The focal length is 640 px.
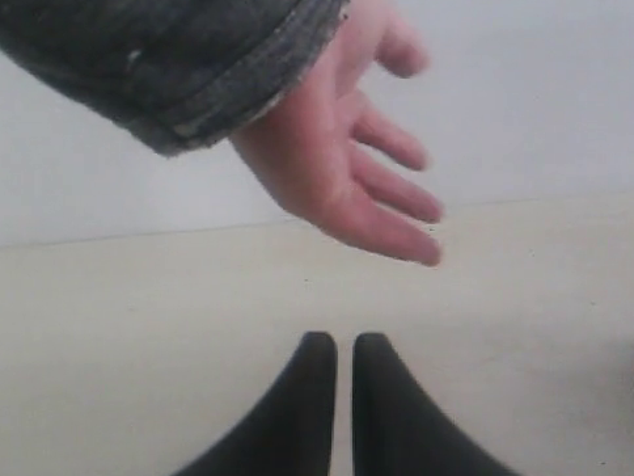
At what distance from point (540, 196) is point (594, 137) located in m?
0.08

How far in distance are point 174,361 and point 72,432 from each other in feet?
0.28

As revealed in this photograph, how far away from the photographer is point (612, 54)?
0.62 metres

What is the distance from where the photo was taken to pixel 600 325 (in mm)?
473

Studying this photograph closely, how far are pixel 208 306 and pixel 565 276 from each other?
1.005 feet

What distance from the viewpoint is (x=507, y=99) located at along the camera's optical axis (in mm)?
640

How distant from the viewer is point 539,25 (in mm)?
607

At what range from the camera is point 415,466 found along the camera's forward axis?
0.07 metres

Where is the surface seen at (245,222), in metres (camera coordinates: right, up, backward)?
(-0.076, 0.017, -0.695)

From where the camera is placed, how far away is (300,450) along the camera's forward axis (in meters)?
0.07

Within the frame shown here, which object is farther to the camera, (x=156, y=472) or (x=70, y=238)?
(x=70, y=238)

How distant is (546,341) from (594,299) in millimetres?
72

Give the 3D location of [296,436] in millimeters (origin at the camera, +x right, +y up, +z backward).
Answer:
(-2, -24, -78)

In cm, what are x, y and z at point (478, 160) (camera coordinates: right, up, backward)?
(17.1, 8.2, -67.0)

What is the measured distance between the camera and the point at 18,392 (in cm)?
48.3

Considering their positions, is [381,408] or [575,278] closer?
[381,408]

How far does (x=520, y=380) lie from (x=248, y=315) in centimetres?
22.7

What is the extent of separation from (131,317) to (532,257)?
1.166ft

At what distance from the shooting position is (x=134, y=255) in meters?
0.67

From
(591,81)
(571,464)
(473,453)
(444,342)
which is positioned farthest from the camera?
(591,81)

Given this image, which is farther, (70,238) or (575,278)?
(70,238)

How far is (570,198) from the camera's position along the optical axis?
2.245 feet

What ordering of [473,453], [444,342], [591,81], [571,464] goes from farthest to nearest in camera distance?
[591,81], [444,342], [571,464], [473,453]
